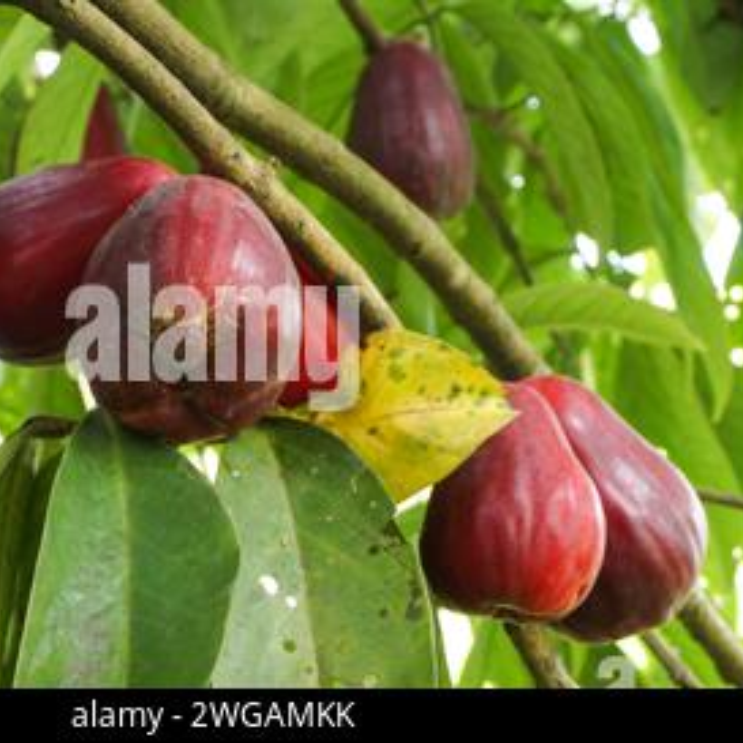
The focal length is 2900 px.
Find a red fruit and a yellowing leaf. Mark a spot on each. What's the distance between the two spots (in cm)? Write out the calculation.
Red fruit: pixel (202, 265), depth: about 71.6 cm
Yellowing leaf: pixel (417, 409), depth: about 75.3 cm
Difference across the image: about 6.6 cm
Depth difference = 75.3 - 71.6 = 3.7 cm
Total distance = sqrt(difference across the image^2 + depth difference^2) = sqrt(6.6^2 + 3.7^2) = 7.6 cm
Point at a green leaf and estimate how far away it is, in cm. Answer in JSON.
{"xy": [129, 567], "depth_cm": 70.7}
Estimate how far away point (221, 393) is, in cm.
72.1
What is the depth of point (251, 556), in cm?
72.9
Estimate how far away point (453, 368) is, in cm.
75.8
